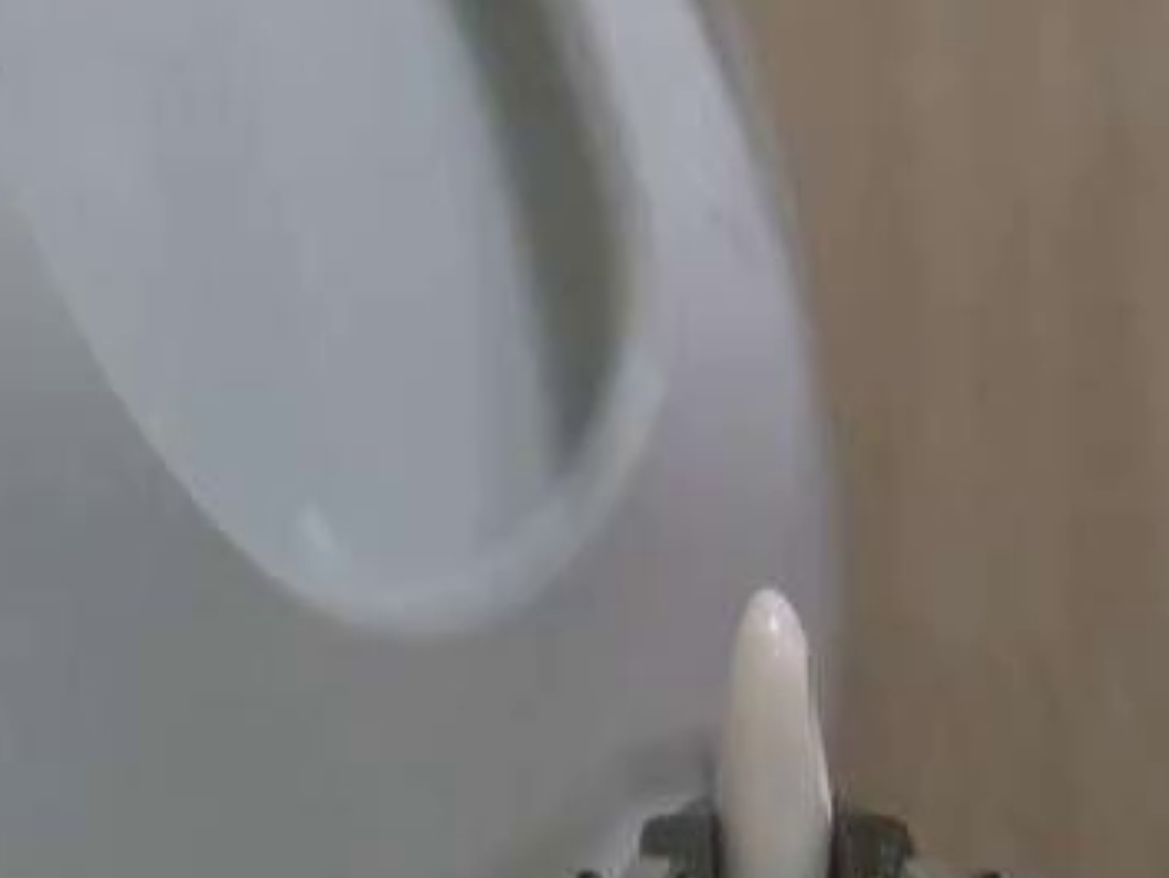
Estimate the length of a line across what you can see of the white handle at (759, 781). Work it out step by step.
Actual size ~ 2.0 cm
Edges: (716, 781), (829, 781)
Apparent size = 829 - 716 = 113 px
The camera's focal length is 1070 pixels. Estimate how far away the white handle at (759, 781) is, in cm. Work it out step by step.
Distance = focal length * actual size / apparent size = 1070 * 2.0 / 113 = 18.9 cm
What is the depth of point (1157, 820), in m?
0.615
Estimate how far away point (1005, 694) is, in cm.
67.9
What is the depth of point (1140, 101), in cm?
65.3
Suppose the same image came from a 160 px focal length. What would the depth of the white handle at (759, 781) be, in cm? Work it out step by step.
Distance = focal length * actual size / apparent size = 160 * 2.0 / 113 = 2.8 cm
